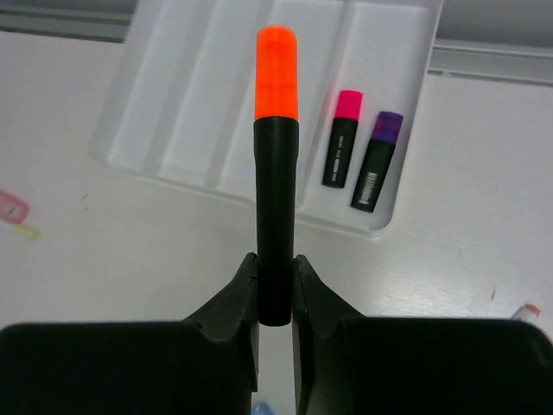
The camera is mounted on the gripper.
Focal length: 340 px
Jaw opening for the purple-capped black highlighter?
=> 2.6 cm.
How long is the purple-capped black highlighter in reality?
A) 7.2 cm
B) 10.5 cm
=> B
